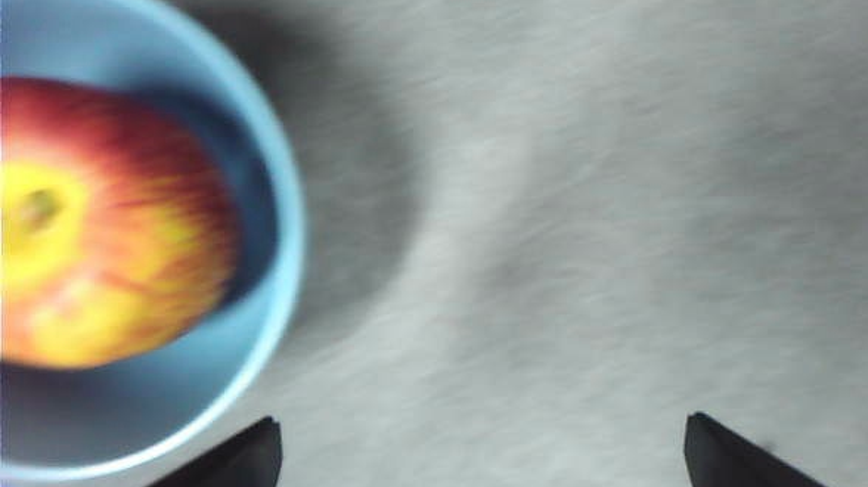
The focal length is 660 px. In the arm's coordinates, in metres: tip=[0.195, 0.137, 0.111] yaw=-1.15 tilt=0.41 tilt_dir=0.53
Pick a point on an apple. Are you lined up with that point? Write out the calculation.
Apple: at (123, 223)
Spot straight below the gripper: (498, 378)
Gap right in the image ≈ -0.082 m
Gap up in the image ≈ 0.041 m
Image right, in the arm's axes = (cos(yaw), sin(yaw)) = (cos(-1.15), sin(-1.15)) = (0.408, -0.913)
Image up, in the arm's axes = (-sin(yaw), cos(yaw)) = (0.913, 0.408)
Move = gap right × image right + gap up × image up = -0.082 × (0.408, -0.913) + 0.041 × (0.913, 0.408) = (0.004, 0.092) m
Goal = tip + move = (0.195, 0.137) + (0.004, 0.092) = (0.199, 0.229) m
Length of the move = √(0.004² + 0.092²) = 0.092 m
Lined up (within 0.02 m)? 0.092 ≥ 0.02, so no
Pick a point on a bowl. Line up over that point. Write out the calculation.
Bowl: at (104, 419)
Spot straight below the gripper: (498, 378)
Gap right in the image ≈ -0.104 m
Gap up in the image ≈ -0.008 m
Image right, in the arm's axes = (cos(yaw), sin(yaw)) = (cos(-1.15), sin(-1.15)) = (0.408, -0.913)
Image up, in the arm's axes = (-sin(yaw), cos(yaw)) = (0.913, 0.408)
Move = gap right × image right + gap up × image up = -0.104 × (0.408, -0.913) + (-0.008) × (0.913, 0.408) = (-0.050, 0.092) m
Goal = tip + move = (0.195, 0.137) + (-0.050, 0.092) = (0.145, 0.229) m
Length of the move = √((-0.050)² + 0.092²) = 0.105 m
Lined up before the move (within 0.02 m)? 0.105 ≥ 0.02, so no
